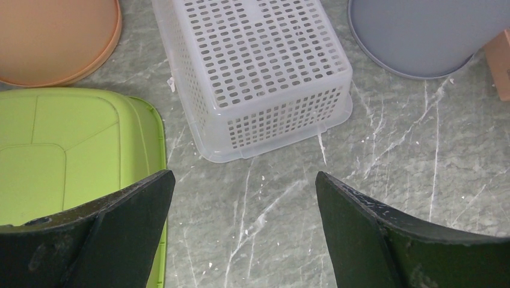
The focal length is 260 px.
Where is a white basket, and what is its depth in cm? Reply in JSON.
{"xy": [261, 66], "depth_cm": 33.4}
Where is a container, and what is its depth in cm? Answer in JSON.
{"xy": [82, 139], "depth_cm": 31.5}
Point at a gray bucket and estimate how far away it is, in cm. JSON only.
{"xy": [420, 36], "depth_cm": 38.2}
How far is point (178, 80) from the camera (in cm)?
42.1
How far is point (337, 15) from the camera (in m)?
0.47
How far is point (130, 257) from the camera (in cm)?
10.1
